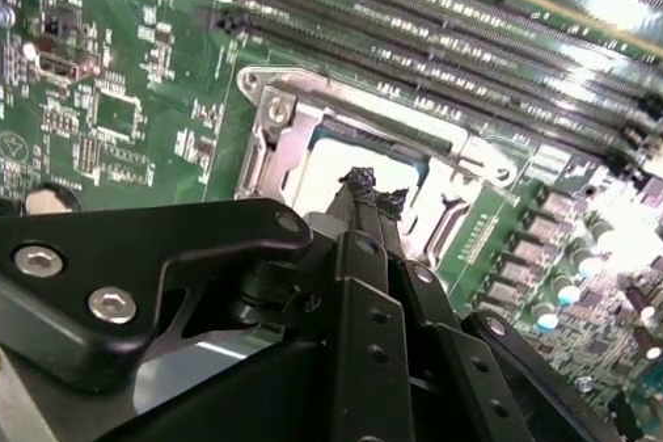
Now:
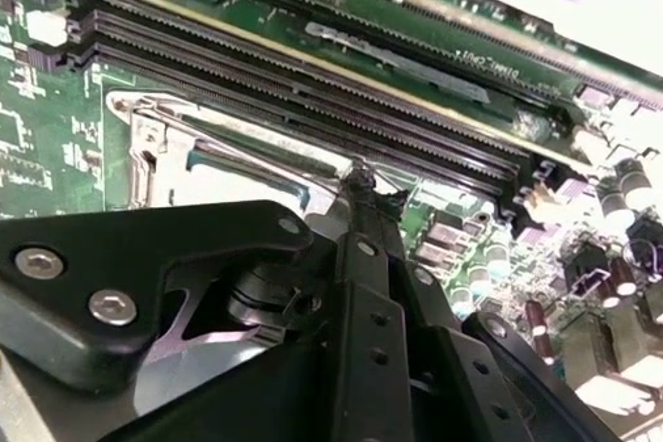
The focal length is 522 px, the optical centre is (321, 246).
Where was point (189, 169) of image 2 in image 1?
[310, 148]
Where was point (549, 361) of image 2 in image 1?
[656, 351]
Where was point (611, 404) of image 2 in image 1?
out of view
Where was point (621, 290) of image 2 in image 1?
out of view
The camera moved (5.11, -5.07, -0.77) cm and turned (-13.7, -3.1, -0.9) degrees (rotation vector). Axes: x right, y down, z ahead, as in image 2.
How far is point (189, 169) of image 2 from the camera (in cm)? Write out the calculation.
In image 1: (310, 148)
Lens distortion: small
Without the rotation = (310, 148) rotated by (13.7, 3.1, 0.9) degrees = (341, 10)
Disparity in y = 10 - 169 = -159 px
Pixels from centre = 10 - 246 = -236 px
Depth = (focal length * move down - pixels from centre * move ahead) / disparity = (522 * (-5.07) - (-236) * (-0.77)) / (-159) = (-2646.54 - 181.72) / (-159) = -2828.26 / (-159) = 17.8 cm
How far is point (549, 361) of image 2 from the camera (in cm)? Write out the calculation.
In image 1: (656, 351)
Lens distortion: small
Without the rotation = (656, 351) rotated by (13.7, 3.1, 0.9) degrees = (689, 232)
Disparity in x = 689 - 549 = 140 px
Pixels from centre = 689 - 321 = 368 px
Depth = (focal length * move right - pixels from centre * move ahead) / disparity = (522 * 5.11 - 368 * (-0.77)) / 140 = (2667.42 - (-283.36)) / 140 = 2950.78 / 140 = 21.1 cm
